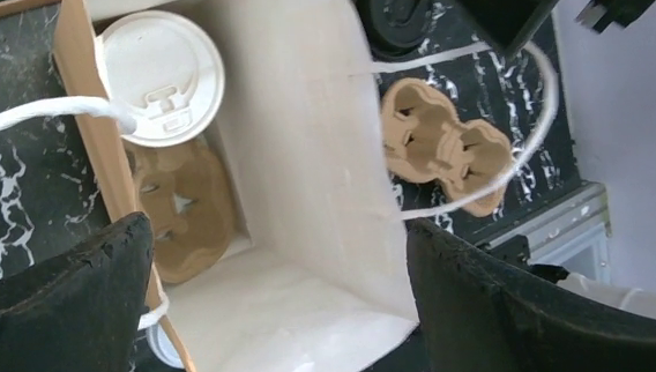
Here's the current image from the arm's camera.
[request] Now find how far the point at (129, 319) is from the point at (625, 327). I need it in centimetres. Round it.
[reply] It's about 11 centimetres.
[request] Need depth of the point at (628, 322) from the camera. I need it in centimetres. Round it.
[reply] It's about 7 centimetres away.
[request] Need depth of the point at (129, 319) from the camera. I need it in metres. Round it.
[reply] Somewhere near 0.13 metres.
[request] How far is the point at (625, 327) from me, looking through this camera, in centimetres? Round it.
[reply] Somewhere near 7 centimetres.
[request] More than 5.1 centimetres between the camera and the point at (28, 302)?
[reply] yes
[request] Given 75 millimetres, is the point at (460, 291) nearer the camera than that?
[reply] no
